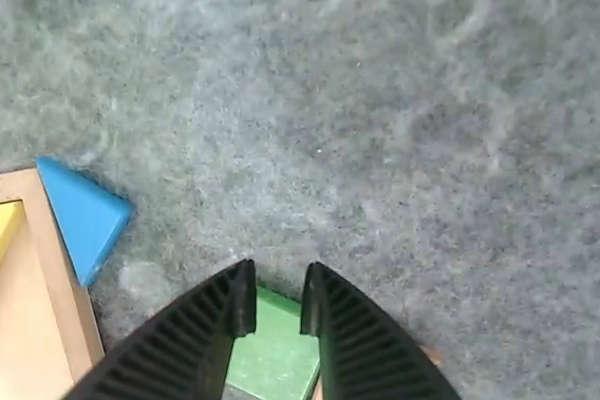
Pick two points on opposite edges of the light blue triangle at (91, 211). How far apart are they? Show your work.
Actual span: about 2.6 cm
Edge pixels: (57, 224), (126, 199)
Apparent span = sqrt((126 - 57)^2 + (224 - 199)^2) = 73 px
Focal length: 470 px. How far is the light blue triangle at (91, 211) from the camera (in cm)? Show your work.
Distance from the camera = focal length * actual span / apparent span = 470 * 2.6 / 73 = 16.7 cm
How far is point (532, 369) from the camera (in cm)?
15.9
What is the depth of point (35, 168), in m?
0.170
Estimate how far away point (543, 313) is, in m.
0.155
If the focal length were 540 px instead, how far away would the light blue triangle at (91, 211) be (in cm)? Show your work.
Distance from the camera = focal length * actual span / apparent span = 540 * 2.6 / 73 = 19.2 cm
